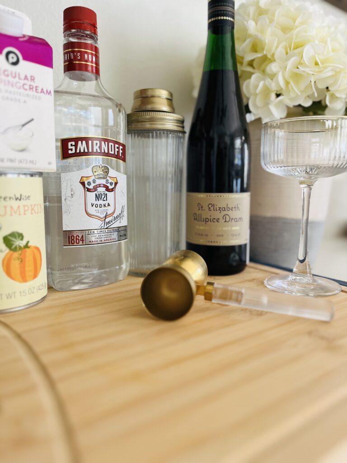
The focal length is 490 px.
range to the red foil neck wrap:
45.8 centimetres
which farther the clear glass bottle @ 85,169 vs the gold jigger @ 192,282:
the clear glass bottle
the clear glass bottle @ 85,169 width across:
7.8 centimetres
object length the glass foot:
7.7 centimetres
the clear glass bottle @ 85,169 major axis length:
26.9 centimetres
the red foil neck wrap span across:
3.7 centimetres
